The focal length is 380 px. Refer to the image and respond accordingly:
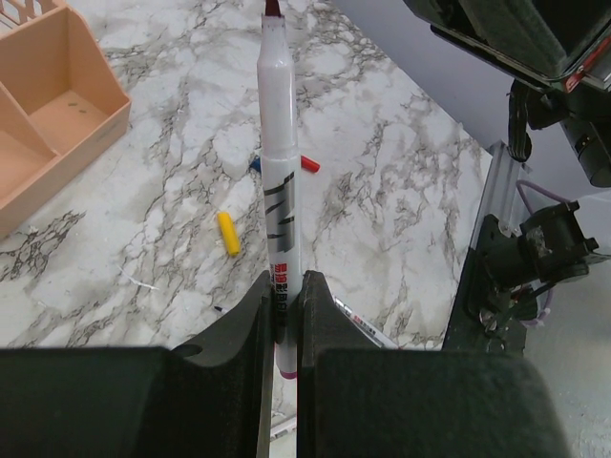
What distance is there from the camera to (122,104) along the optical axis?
329mm

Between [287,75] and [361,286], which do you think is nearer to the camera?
[287,75]

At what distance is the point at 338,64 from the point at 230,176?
0.298 m

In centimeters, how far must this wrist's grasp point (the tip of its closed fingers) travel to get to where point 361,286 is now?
28.0

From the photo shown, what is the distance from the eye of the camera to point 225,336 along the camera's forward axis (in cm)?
8.4

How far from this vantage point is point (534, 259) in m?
0.464

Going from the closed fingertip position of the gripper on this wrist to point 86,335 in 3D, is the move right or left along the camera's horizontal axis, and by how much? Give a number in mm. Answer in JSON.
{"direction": "left", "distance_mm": 157}

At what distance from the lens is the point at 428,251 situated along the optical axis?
49.8 cm

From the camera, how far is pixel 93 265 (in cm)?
29.4

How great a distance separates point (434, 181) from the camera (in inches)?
22.43

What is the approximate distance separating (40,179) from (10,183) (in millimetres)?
22

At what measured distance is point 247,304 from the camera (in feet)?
0.349

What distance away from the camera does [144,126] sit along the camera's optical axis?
366 mm

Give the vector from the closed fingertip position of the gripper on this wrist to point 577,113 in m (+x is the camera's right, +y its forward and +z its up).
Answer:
(0.145, 0.041, 0.081)

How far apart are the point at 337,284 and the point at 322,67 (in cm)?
33.4

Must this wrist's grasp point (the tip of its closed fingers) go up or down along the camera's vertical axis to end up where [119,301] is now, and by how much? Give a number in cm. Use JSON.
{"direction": "down", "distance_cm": 3.4}

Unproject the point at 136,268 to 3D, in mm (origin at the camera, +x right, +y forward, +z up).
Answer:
(-144, 309, -29)

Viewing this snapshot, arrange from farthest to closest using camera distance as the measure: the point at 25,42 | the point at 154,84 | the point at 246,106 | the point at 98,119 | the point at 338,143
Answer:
the point at 338,143 → the point at 246,106 → the point at 154,84 → the point at 98,119 → the point at 25,42

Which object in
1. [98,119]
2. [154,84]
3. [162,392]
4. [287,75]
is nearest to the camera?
[162,392]

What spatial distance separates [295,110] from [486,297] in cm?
49.8

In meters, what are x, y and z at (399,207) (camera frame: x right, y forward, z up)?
(0.122, 0.505, 0.036)

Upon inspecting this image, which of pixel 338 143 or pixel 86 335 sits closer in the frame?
pixel 86 335

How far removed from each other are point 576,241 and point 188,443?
0.493 meters

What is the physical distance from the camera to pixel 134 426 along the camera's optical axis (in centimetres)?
3.1

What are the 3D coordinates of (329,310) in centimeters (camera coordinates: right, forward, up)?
(0.6, 10.2, -2.1)

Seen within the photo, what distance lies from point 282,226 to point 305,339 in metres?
0.031

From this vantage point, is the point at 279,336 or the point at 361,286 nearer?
the point at 279,336
